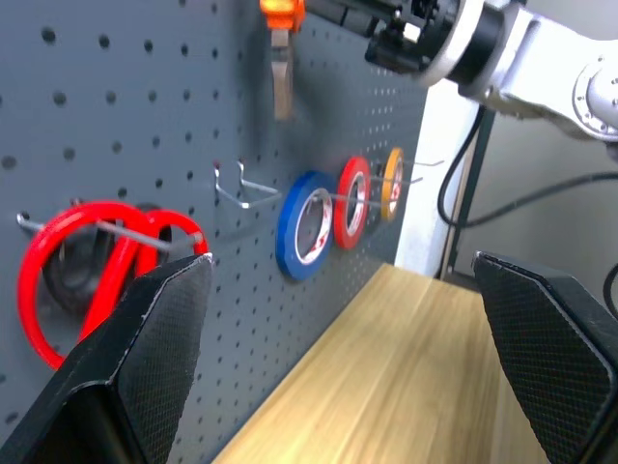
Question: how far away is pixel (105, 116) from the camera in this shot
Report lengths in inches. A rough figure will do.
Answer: It's roughly 7 inches from the lens.

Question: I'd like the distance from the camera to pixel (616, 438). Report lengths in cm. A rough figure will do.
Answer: Maybe 6 centimetres.

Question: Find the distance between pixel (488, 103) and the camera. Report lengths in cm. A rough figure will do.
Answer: I'd estimate 25 centimetres.

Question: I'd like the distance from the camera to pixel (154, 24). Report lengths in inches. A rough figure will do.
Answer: It's 8 inches away.

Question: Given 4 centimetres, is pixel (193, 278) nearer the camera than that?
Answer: no

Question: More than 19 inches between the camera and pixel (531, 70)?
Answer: no

